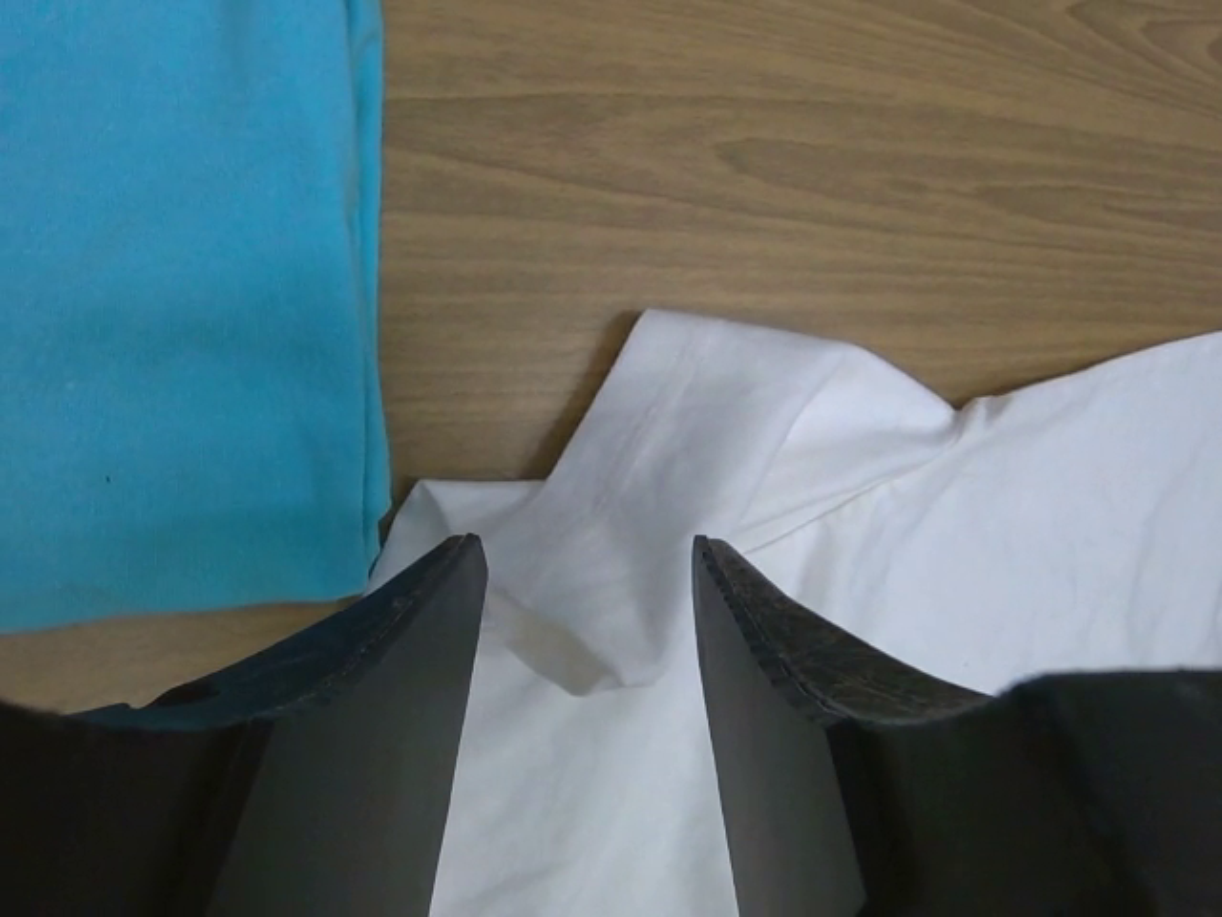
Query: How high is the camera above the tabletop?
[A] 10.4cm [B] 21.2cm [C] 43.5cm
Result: B
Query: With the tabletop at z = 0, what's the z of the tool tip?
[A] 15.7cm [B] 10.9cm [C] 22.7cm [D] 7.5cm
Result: D
